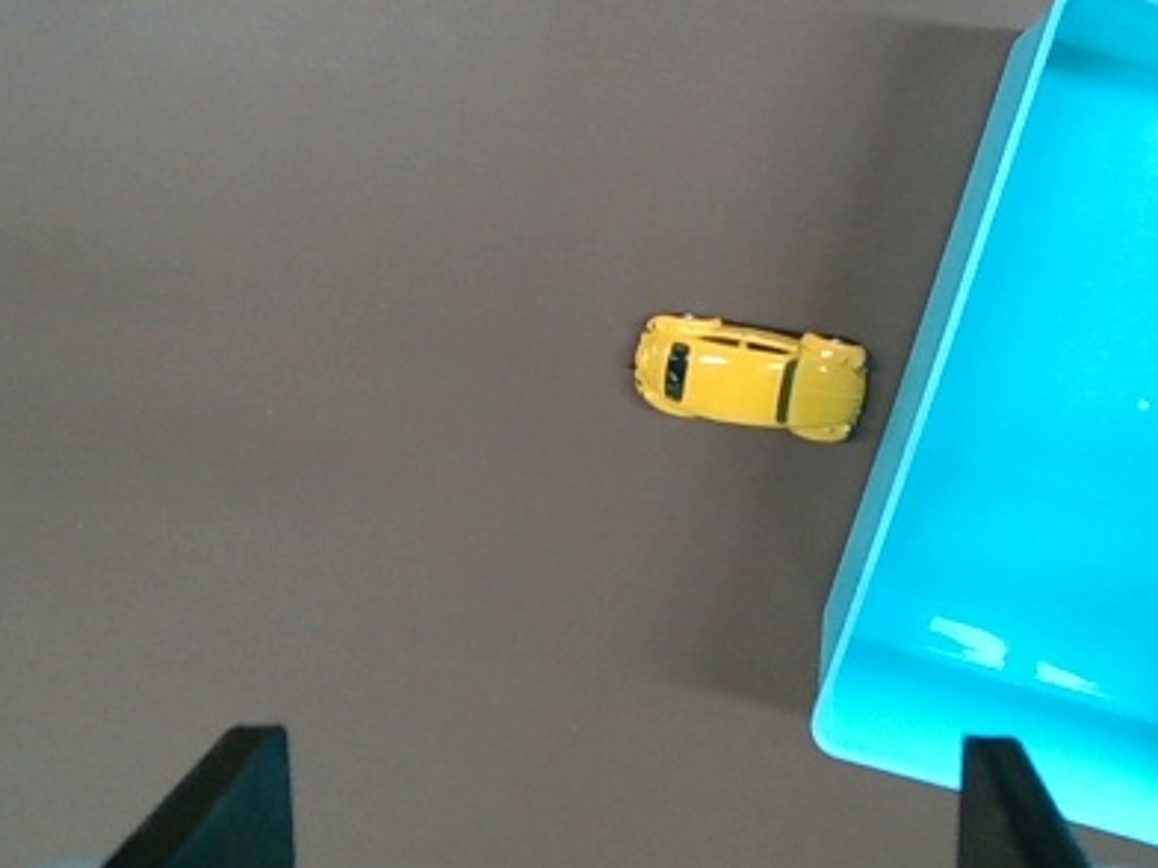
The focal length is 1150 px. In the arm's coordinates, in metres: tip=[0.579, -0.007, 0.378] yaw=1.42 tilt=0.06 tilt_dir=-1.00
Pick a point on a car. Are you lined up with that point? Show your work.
Car: at (751, 382)
Going straight down, the gripper lands at: (713, 357)
Error right in the image ≈ 0.017 m
Error up in the image ≈ -0.012 m
Image right, in the arm's axes = (cos(yaw), sin(yaw)) = (cos(1.42), sin(1.42)) = (0.150, 0.989)
Image up, in the arm's axes = (-sin(yaw), cos(yaw)) = (-0.989, 0.150)
Move = error right × image right + error up × image up = 0.017 × (0.150, 0.989) + (-0.012) × (-0.989, 0.150) = (0.014, 0.015) m
New position = tip + move = (0.579, -0.007) + (0.014, 0.015) = (0.593, 0.008) m
Distance to move = √(0.014² + 0.015²) = 0.021 m
Lined up (within 0.02 m)? 0.021 ≥ 0.02, so no
